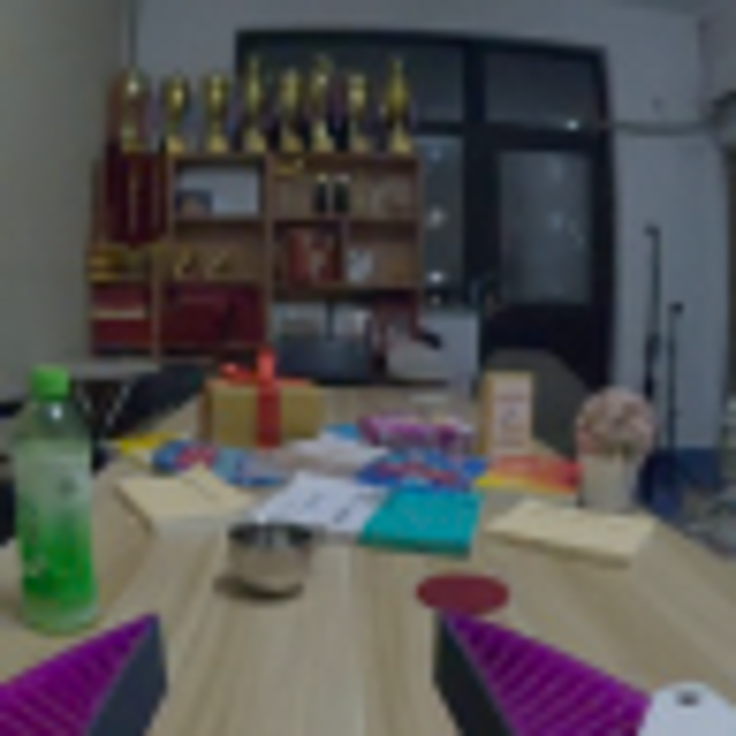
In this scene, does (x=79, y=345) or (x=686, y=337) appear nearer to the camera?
(x=79, y=345)

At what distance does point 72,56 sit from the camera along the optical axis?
2.811 m

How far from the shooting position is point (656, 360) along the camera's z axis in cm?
393.9

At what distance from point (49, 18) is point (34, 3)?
18.0 centimetres

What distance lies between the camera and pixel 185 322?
3504mm

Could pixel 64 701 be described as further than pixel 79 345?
No

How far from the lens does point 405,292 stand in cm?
366.4

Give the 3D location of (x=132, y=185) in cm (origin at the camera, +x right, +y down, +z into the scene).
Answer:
(-127.6, -100.3, 338.2)

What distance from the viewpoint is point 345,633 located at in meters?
0.513

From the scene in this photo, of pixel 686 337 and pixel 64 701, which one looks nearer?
pixel 64 701

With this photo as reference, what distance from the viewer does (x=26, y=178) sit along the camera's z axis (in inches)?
99.90

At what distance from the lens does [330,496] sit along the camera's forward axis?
2.801ft

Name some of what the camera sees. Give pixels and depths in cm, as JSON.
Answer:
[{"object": "green bottle", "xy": [56, 504], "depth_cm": 44.0}, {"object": "long wooden table", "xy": [292, 671], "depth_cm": 44.5}]

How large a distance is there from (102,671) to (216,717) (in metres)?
0.316

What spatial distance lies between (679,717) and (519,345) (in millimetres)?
3941

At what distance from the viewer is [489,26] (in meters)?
3.640

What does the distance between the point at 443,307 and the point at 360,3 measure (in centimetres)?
192.2

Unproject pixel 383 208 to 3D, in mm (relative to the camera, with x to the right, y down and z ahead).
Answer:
(92, -876, 3586)
